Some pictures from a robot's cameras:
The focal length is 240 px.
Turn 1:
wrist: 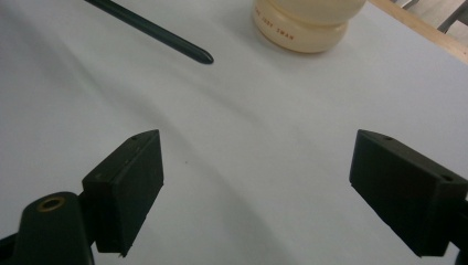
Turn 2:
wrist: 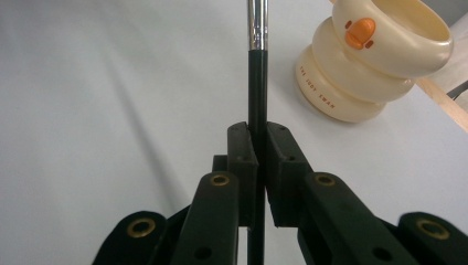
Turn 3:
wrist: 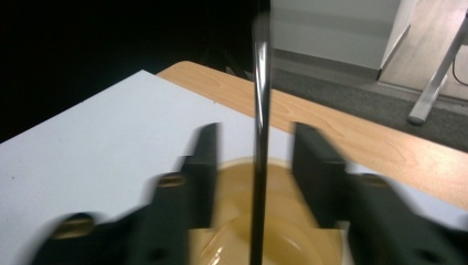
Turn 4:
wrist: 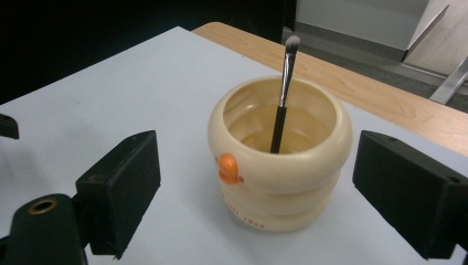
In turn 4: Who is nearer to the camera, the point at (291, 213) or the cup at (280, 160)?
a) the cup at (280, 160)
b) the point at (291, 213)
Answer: a
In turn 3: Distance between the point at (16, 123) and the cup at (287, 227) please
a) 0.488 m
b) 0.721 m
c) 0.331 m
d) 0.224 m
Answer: b
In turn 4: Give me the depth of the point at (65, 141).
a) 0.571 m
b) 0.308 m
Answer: b
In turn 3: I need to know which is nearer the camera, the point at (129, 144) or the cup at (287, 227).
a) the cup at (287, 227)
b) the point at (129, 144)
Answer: a
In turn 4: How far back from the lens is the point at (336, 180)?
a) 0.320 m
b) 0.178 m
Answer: b
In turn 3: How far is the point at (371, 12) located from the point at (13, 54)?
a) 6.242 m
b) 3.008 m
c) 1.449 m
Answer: c
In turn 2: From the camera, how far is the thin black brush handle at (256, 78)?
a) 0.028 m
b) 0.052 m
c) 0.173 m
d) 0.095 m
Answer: d
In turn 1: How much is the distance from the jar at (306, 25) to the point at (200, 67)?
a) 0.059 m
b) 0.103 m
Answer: b
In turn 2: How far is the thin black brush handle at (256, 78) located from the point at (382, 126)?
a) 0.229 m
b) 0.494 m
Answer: a
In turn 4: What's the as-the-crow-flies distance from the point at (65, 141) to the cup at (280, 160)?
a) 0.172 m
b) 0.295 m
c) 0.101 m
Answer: b
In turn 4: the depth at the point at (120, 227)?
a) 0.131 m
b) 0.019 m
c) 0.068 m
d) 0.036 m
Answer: c
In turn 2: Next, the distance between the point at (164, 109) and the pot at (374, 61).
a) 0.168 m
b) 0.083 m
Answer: a
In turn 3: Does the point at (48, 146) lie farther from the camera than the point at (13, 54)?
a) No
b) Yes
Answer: a
